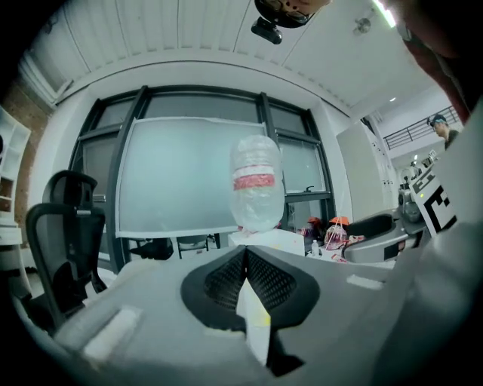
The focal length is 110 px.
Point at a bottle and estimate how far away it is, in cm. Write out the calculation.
Location: (257, 192)
Edge pixels: (256, 134), (256, 231)
Size in the image = 231 - 134 = 97 px
True size ~ 43.1 cm
Distance = focal length * true size / size in the image = 110 * 43.1 / 97 = 48.9 cm
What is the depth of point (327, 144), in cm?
144.1
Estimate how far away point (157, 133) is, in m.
0.984
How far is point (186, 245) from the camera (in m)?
1.120
